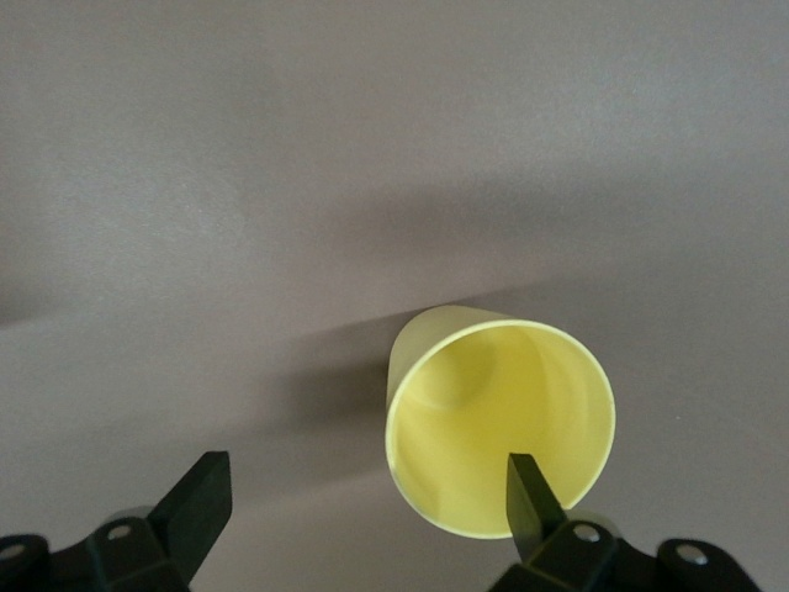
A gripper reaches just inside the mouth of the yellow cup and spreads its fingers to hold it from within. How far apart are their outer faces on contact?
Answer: ~7 centimeters
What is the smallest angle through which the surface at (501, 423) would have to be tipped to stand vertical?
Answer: ~12°
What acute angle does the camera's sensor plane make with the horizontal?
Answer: ~11°
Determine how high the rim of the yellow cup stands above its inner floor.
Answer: ~8 centimeters
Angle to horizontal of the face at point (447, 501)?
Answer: ~82°
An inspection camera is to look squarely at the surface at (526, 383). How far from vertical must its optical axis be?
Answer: ~80°
